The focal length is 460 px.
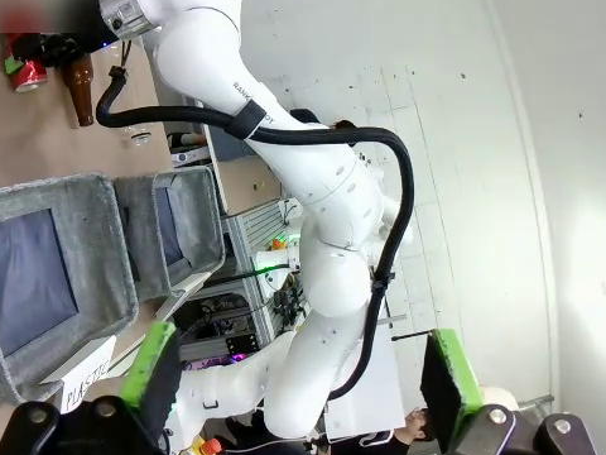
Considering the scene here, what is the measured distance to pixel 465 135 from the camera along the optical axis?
3579mm

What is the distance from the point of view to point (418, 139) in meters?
3.65

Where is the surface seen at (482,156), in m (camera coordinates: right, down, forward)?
(1.502, -0.586, 3.587)

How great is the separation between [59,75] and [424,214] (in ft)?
11.17

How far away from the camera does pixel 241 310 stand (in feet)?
7.75

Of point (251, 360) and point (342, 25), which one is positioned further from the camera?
point (342, 25)

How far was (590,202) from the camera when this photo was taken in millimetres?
2577

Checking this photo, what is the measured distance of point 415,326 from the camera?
3.94 metres

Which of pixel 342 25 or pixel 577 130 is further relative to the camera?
pixel 342 25

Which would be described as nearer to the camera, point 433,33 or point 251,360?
point 251,360

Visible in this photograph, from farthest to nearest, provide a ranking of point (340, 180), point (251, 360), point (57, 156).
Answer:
1. point (251, 360)
2. point (57, 156)
3. point (340, 180)

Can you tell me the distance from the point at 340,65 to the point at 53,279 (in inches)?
134.66

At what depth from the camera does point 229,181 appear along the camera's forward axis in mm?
2051

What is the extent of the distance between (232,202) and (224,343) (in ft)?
2.19

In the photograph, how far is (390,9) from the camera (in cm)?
344.5

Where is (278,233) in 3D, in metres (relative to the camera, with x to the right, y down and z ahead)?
(-0.142, 0.033, 2.663)

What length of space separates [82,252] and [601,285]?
3.08 m

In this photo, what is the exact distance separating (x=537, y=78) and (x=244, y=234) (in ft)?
7.85

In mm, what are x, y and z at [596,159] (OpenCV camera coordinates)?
(1783, -399, 2359)

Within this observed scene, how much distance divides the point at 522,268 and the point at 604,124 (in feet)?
6.02

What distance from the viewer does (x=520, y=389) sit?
12.943 ft

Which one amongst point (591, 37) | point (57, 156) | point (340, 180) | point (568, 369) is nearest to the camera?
point (340, 180)

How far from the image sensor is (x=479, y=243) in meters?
3.73
